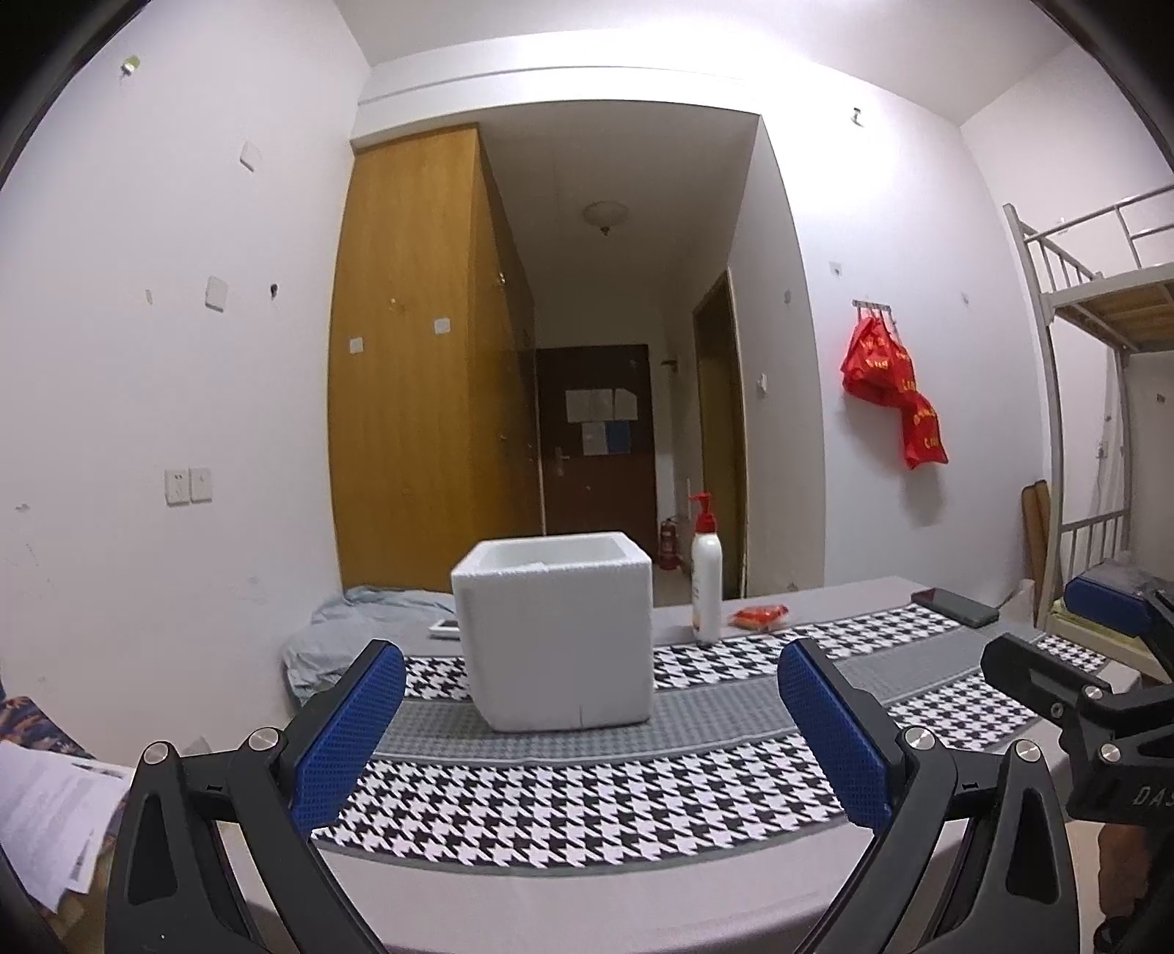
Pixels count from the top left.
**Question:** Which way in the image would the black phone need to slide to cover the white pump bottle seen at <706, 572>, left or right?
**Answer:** Left

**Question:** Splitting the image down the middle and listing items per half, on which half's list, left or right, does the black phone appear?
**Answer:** Right

